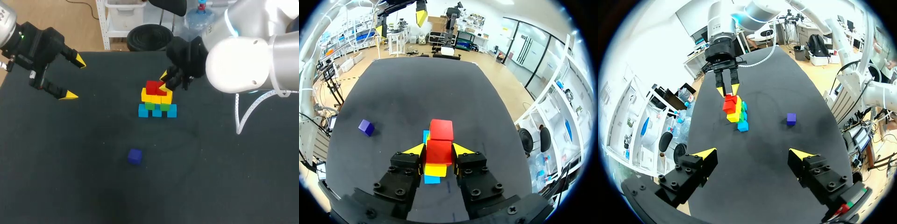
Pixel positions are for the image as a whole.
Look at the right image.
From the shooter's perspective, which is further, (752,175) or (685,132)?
(685,132)

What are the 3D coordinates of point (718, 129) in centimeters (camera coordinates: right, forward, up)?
(-14.8, 40.9, -6.7)

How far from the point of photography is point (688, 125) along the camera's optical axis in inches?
43.41

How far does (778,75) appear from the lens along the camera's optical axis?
0.473 metres

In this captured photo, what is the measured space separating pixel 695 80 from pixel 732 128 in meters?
3.014

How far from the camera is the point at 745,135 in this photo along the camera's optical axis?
357mm

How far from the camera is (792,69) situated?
47.2cm

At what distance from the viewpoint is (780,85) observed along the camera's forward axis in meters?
0.432

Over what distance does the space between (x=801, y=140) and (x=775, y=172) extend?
133 millimetres

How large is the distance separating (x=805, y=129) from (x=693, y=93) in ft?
8.325

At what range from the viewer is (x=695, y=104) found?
57.1 cm

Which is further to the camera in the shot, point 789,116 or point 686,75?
point 686,75

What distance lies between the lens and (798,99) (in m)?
0.365

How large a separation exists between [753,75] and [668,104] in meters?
1.550

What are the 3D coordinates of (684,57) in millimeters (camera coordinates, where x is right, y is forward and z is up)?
(-2071, 2087, 1741)

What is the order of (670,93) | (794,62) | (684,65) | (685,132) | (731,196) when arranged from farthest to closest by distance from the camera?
(684,65) > (670,93) > (685,132) > (794,62) > (731,196)

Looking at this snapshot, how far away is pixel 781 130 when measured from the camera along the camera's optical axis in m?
0.325
